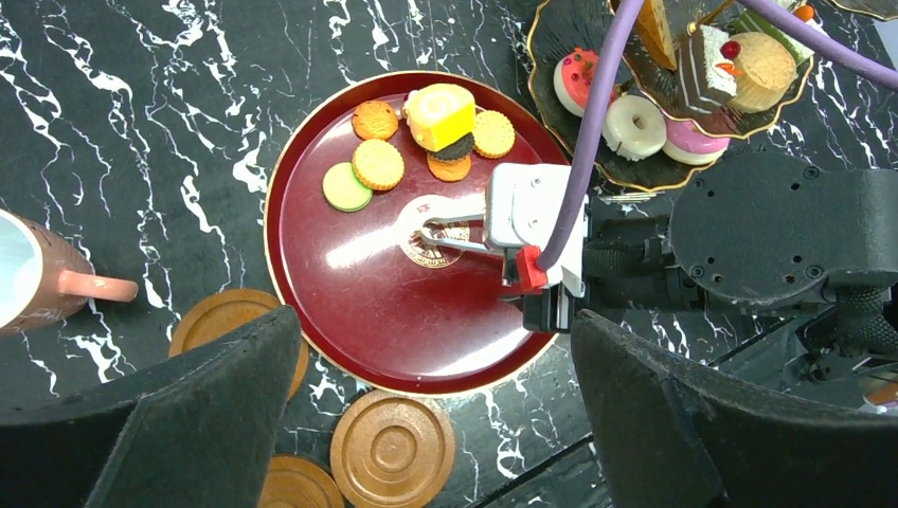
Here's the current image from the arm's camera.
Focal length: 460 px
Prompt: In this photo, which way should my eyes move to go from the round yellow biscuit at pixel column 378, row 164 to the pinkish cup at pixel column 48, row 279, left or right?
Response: left

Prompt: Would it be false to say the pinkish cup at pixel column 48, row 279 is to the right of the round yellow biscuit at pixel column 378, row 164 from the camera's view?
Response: yes

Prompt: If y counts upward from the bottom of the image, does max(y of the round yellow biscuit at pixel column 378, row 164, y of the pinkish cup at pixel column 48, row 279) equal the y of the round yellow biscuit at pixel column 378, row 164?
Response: yes

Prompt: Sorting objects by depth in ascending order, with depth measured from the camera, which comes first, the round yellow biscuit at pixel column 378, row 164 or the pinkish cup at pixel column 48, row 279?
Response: the pinkish cup

